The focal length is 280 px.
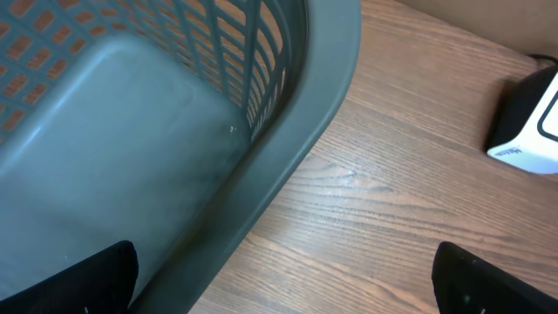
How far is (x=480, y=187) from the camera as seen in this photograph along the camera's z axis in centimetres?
39.1

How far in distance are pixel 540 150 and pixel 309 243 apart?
0.30m

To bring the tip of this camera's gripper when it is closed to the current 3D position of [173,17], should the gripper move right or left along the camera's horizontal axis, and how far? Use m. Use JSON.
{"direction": "left", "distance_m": 0.098}

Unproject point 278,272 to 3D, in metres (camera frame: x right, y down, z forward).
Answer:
(-0.003, 0.148, 0.364)

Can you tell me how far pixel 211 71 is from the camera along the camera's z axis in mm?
300

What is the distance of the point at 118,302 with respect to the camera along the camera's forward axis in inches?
3.39

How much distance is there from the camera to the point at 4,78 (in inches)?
10.40

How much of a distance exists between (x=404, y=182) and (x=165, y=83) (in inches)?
13.17

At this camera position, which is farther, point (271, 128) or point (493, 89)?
point (493, 89)

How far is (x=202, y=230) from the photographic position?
8.4 cm

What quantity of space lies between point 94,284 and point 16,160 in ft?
1.16

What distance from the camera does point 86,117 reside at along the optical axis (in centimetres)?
33.1

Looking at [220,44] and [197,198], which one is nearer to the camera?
[220,44]

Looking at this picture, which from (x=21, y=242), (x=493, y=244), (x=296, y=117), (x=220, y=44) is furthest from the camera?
(x=493, y=244)

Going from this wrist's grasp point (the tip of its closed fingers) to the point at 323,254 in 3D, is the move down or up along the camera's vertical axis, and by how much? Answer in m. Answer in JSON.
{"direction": "down", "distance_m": 0.092}

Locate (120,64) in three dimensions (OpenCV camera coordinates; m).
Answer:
(-0.191, -0.111, 0.335)

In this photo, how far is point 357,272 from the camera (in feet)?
1.21

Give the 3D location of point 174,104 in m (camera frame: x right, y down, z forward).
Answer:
(-0.128, -0.065, 0.342)

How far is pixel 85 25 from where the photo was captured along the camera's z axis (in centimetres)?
29.0

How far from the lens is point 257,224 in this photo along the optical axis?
367mm

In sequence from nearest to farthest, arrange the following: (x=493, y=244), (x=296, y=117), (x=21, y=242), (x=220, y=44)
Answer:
1. (x=296, y=117)
2. (x=220, y=44)
3. (x=21, y=242)
4. (x=493, y=244)

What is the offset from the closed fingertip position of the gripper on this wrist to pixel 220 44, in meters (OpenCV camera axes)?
(-0.049, -0.128, 0.138)

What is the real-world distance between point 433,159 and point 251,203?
379 mm

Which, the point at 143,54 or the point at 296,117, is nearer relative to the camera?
the point at 296,117

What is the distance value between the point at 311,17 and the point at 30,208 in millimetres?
387

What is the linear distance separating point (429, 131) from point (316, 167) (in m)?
0.17

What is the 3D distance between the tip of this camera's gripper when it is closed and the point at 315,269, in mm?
297
